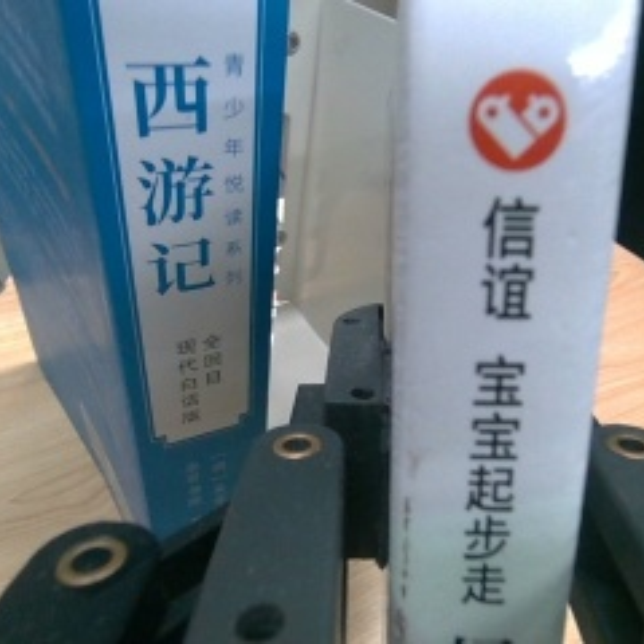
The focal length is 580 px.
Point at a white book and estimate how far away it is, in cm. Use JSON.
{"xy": [516, 73], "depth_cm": 4.8}
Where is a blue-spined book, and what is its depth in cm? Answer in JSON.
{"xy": [119, 92], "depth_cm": 7.4}
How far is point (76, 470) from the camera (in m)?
0.241
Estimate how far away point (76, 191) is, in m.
0.089
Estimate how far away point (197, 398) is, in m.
0.113
